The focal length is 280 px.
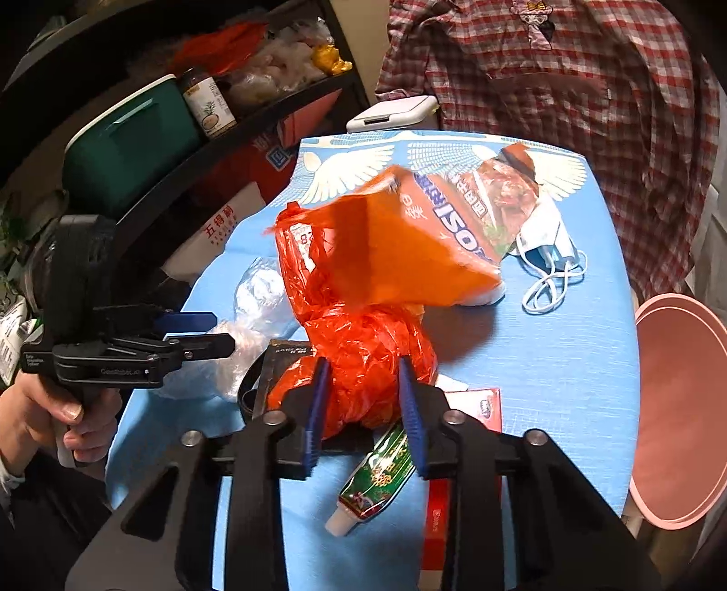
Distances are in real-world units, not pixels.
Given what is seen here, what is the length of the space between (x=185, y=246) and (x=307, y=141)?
29.7 centimetres

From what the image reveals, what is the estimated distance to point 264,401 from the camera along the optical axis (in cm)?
15.6

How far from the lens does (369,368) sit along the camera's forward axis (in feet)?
0.39

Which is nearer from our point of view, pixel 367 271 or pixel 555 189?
pixel 367 271

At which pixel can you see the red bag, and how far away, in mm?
[363,355], 122 mm

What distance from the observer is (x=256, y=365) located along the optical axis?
18.5 centimetres

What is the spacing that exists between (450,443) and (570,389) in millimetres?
120

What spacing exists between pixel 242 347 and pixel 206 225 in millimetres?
354

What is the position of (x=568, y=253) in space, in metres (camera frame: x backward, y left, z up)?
(-0.163, -0.150, 0.033)

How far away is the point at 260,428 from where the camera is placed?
70 millimetres

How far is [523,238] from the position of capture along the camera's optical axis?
19.9 cm

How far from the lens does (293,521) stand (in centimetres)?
13.0

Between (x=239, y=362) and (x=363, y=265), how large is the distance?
0.13m

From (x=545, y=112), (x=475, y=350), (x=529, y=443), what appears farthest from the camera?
(x=545, y=112)

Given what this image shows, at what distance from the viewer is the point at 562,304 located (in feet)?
0.55

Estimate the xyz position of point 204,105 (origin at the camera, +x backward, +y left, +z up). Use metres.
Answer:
(-0.342, 0.280, 0.339)

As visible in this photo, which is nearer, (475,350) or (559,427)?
(559,427)

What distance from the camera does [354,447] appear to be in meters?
0.15
